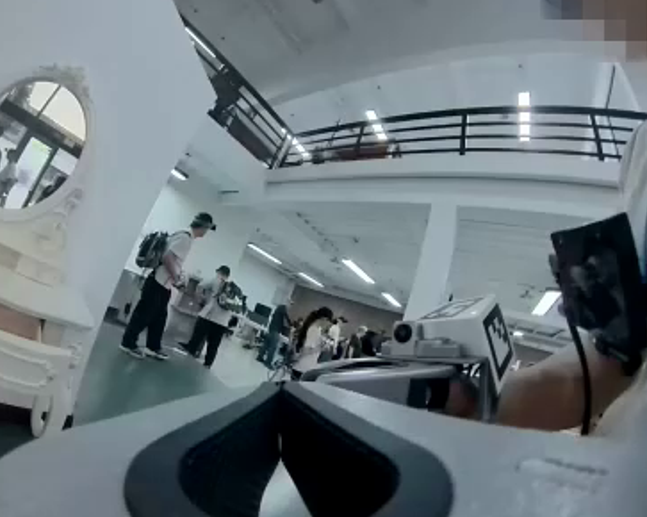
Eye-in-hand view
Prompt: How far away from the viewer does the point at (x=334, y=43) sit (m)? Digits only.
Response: 3.922

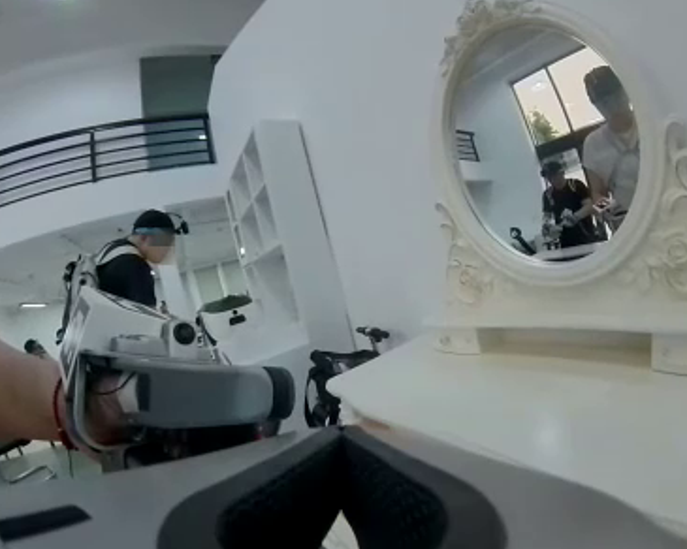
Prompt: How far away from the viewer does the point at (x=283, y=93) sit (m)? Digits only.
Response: 1.561

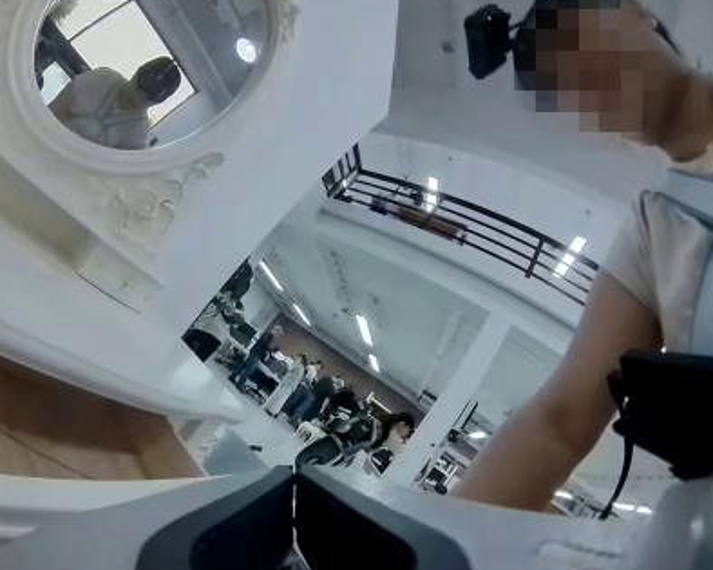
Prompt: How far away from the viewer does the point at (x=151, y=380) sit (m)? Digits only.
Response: 0.251

